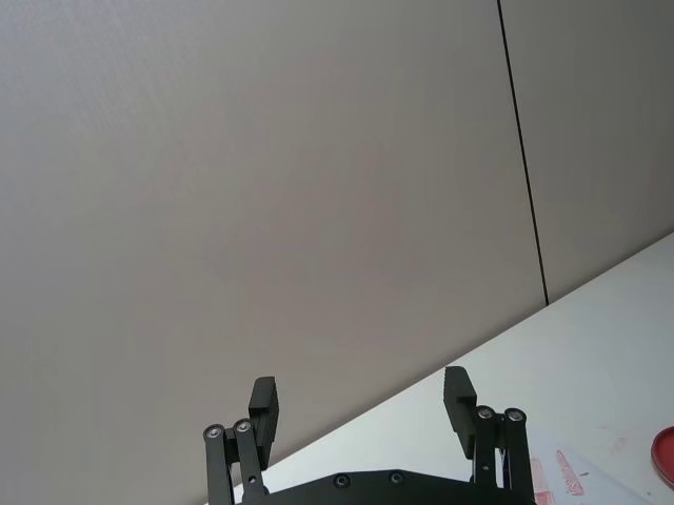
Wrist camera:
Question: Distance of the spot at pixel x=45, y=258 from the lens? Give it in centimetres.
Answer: 30.5 centimetres, roughly.

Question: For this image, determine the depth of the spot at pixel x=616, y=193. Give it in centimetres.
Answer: Close to 55.6 centimetres.

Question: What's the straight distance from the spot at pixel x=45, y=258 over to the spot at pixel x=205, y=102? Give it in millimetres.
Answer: Approximately 169 millimetres.

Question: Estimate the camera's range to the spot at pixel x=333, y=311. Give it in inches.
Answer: About 16.1 inches from the camera.

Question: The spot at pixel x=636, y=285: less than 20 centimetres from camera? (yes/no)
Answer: No

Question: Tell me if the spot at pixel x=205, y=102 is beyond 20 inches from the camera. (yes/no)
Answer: No

